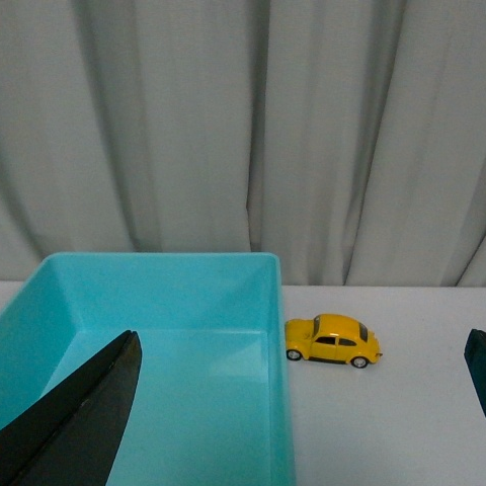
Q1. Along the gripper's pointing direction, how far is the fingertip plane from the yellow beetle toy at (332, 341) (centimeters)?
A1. 23.5 cm along the approach axis.

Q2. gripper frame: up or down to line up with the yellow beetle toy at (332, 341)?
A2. Move the gripper down.

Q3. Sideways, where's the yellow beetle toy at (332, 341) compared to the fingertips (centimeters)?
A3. 6.5 cm to the right.

